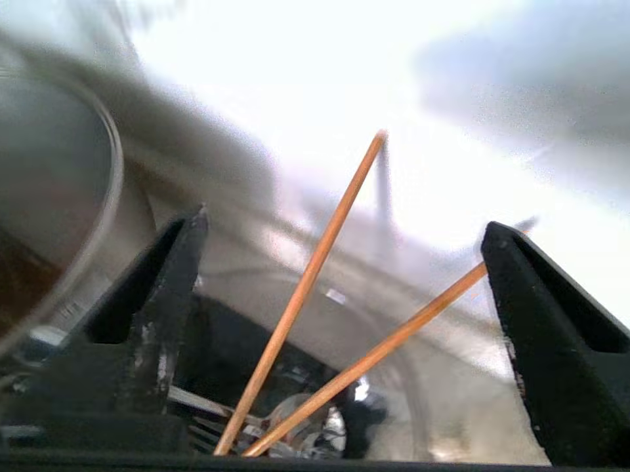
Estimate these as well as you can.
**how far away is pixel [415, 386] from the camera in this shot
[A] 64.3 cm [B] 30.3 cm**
[B]

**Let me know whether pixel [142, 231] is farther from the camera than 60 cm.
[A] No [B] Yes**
[A]

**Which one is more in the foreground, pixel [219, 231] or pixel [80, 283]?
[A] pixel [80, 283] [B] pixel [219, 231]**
[A]

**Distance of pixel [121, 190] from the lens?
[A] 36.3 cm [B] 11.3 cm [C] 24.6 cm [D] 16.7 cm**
[C]

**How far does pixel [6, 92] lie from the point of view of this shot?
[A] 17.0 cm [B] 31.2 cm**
[B]

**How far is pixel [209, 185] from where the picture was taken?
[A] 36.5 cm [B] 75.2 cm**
[A]

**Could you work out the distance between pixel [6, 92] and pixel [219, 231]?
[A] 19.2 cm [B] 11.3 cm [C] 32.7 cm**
[A]

